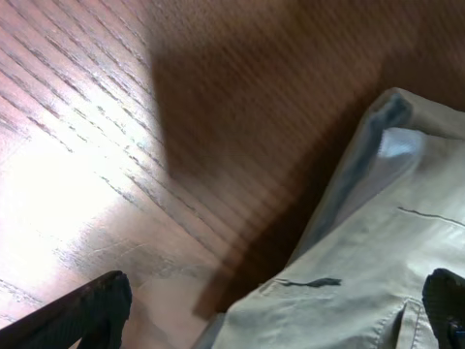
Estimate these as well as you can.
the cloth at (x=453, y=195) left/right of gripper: right
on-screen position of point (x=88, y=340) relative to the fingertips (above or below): below
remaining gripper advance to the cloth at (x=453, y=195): 8.5 cm
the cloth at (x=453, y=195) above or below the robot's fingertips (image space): above
